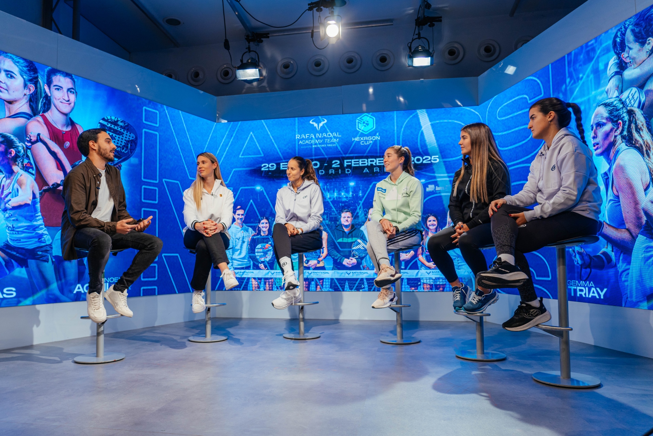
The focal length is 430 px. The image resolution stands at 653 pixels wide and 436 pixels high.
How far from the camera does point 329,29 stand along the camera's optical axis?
200 inches

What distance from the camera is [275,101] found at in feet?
18.0

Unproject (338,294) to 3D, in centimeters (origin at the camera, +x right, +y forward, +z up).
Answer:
(14, 510, -90)

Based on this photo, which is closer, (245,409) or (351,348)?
(245,409)

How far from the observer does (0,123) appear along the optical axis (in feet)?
11.3

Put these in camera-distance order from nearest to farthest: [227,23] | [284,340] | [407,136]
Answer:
1. [284,340]
2. [407,136]
3. [227,23]

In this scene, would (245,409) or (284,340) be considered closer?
(245,409)

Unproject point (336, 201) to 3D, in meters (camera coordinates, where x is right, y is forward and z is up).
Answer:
(0.12, 5.21, 0.20)

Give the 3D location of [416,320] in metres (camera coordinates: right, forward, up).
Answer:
(1.02, 4.90, -1.16)

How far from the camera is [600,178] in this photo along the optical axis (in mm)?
3365

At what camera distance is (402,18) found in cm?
602

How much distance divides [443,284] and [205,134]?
3.45 metres

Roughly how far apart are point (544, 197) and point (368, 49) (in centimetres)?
456

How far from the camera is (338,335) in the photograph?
3.91 meters

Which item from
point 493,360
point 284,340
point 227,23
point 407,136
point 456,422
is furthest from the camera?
point 227,23

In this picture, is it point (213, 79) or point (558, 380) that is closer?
point (558, 380)

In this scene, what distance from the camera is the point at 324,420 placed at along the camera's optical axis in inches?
69.6

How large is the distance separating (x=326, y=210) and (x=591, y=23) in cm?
313

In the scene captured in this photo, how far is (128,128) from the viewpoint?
14.8 feet

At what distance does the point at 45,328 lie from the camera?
12.1 ft

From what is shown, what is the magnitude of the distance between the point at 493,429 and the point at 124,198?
2974 mm

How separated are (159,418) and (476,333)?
7.33 feet

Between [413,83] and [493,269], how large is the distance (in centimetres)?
347
